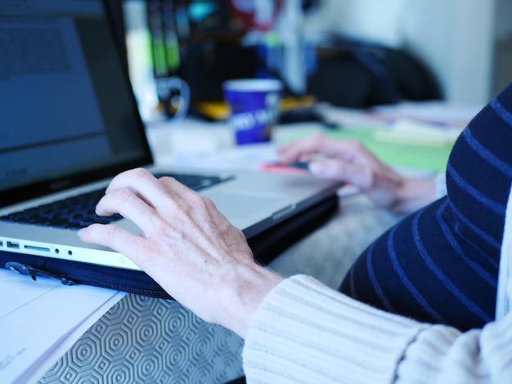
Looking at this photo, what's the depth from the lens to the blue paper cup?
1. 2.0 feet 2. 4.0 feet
2

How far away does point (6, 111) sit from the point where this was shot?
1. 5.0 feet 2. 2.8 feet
2

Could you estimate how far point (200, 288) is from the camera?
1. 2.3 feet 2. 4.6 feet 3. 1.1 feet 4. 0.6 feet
1

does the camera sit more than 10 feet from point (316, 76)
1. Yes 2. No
2

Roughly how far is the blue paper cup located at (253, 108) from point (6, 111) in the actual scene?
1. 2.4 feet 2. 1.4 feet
2

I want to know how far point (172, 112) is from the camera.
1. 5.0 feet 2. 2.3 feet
1

